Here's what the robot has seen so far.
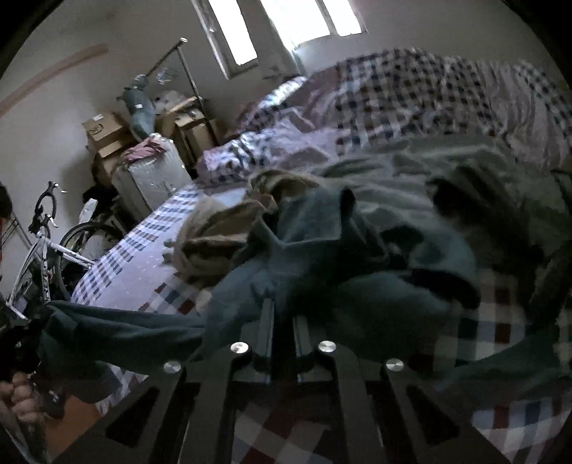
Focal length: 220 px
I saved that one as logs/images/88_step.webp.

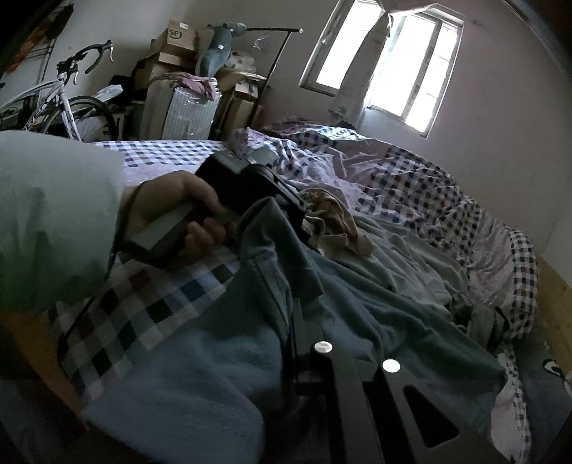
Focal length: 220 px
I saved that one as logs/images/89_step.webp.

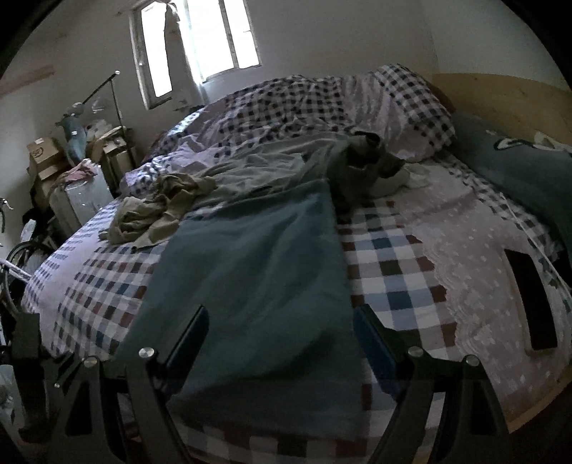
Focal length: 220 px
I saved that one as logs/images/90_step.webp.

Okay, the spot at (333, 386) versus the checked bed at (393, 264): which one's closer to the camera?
spot at (333, 386)
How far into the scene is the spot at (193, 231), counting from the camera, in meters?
0.356
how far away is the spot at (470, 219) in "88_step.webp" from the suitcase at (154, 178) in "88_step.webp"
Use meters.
1.394
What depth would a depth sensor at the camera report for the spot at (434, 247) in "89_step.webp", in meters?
0.615
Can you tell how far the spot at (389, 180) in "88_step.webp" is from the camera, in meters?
0.361
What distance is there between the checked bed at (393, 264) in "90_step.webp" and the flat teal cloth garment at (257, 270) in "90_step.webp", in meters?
0.162
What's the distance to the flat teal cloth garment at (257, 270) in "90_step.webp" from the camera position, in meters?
0.254
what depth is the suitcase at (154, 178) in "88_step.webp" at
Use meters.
1.100
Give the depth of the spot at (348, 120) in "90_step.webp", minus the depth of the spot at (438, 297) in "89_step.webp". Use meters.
0.324
